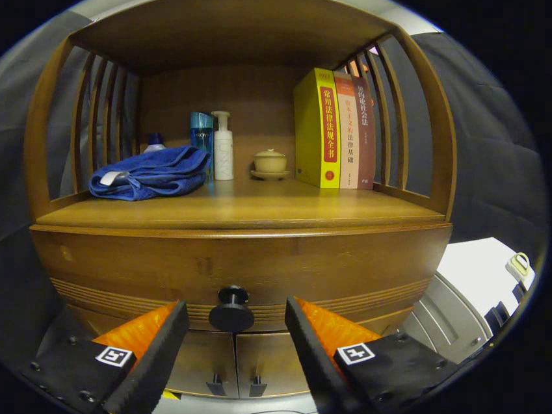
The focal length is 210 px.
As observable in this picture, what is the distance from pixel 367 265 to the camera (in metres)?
0.216

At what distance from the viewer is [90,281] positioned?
17.1 cm

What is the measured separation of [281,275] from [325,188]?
0.250 metres

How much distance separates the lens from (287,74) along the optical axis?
1.655 feet

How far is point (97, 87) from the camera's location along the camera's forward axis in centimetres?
25.2

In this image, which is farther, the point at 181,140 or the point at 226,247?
the point at 181,140

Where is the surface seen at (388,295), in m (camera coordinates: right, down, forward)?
(0.159, 0.131, 0.237)

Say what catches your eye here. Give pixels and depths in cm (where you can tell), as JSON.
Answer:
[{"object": "countertop", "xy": [239, 207], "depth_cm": 23.9}, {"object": "blue towel", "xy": [148, 173], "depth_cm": 27.1}, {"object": "black knob", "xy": [231, 309]}, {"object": "wooden cabinet", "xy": [239, 262], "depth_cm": 19.0}]

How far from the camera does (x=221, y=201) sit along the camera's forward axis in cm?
26.6

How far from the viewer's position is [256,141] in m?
0.542

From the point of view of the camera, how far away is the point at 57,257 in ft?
0.514

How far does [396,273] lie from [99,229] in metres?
0.361

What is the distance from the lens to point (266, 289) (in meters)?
0.202

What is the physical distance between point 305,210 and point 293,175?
354mm

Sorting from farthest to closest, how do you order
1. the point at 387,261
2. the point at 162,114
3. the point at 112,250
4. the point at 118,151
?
the point at 162,114
the point at 118,151
the point at 387,261
the point at 112,250

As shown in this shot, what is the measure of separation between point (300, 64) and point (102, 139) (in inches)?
22.16

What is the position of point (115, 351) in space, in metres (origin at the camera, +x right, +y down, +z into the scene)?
(-0.063, 0.069, 0.048)

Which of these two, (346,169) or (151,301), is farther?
(346,169)
